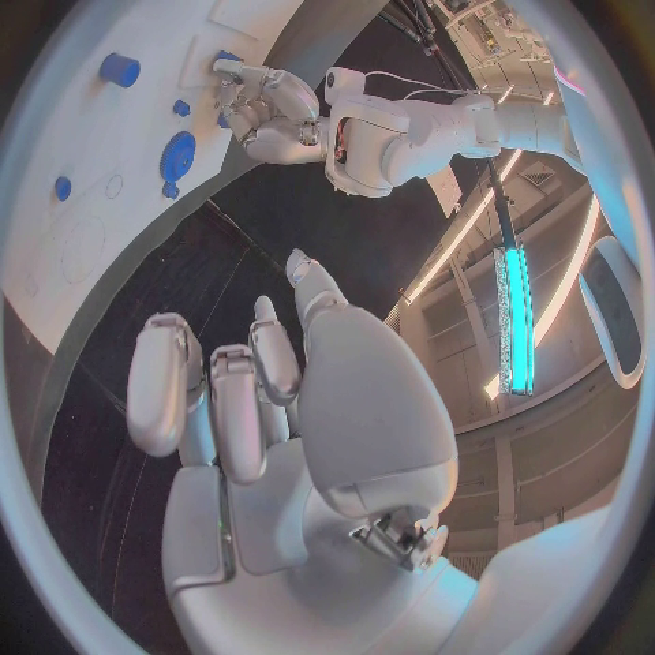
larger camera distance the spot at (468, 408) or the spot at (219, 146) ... spot at (468, 408)
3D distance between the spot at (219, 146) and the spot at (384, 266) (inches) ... 41.4
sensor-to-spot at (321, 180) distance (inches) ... 34.0
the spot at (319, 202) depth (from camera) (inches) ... 35.9
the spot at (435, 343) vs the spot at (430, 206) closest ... spot at (430, 206)
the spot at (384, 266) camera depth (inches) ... 44.0
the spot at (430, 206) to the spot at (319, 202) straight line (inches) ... 28.6
